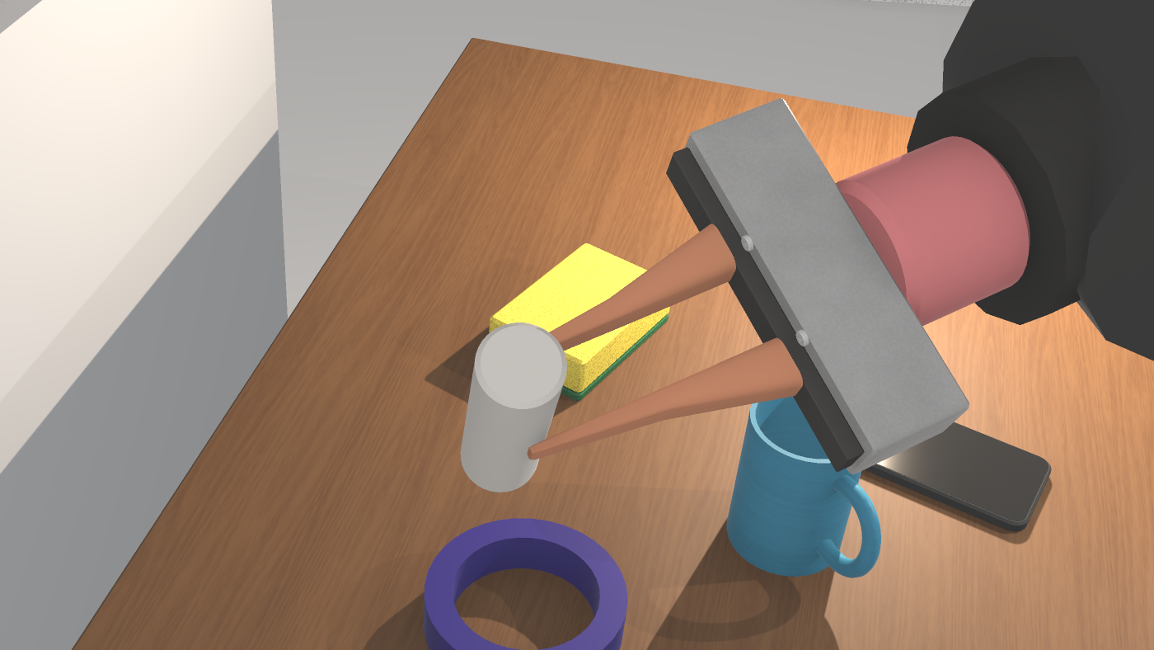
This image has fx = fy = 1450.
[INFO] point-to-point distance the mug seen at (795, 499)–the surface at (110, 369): 61.7 cm
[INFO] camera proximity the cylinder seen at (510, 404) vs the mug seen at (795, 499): The cylinder
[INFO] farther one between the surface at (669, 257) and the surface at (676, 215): The surface at (676, 215)
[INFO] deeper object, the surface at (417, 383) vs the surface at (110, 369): The surface at (110, 369)
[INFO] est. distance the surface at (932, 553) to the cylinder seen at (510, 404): 50.8 cm
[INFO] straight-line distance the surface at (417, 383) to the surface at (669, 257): 48.5 cm
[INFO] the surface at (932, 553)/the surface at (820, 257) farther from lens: The surface at (932, 553)
